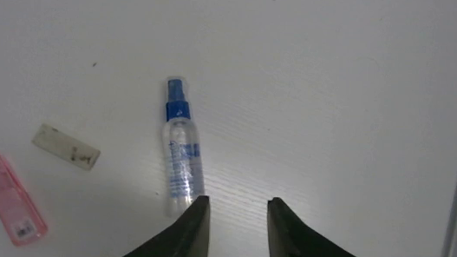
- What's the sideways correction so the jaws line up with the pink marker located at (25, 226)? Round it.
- Left by 7 inches
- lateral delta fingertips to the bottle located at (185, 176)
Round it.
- Left by 2 inches
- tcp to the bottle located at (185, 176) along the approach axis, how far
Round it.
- 4 inches
